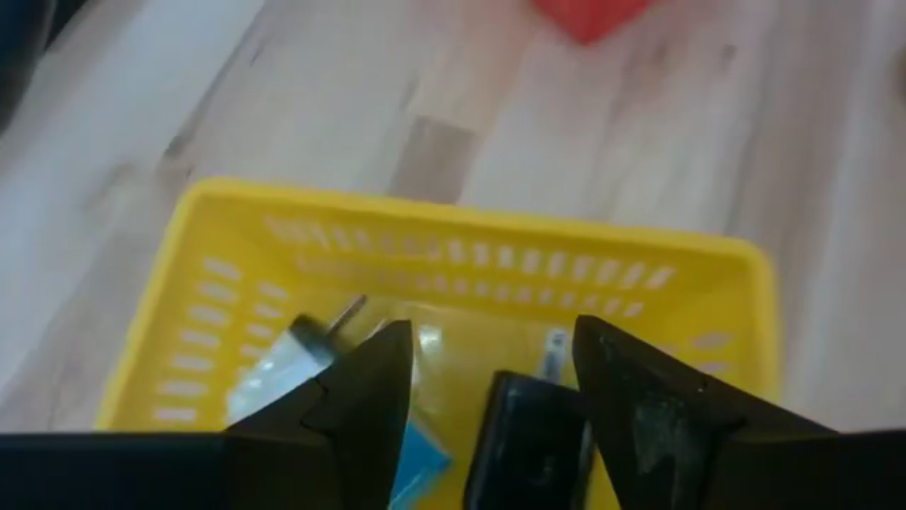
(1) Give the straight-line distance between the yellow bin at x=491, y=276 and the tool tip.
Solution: 3.4 cm
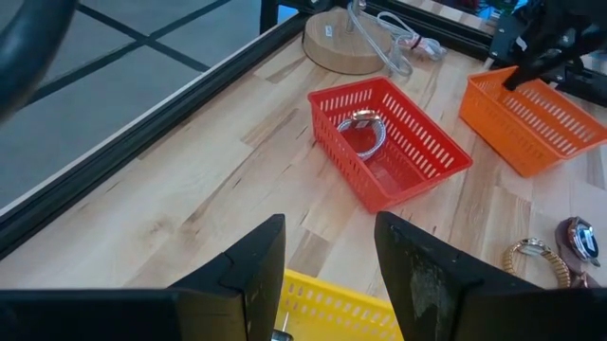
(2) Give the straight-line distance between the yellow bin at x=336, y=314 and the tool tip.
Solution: 14.9 cm
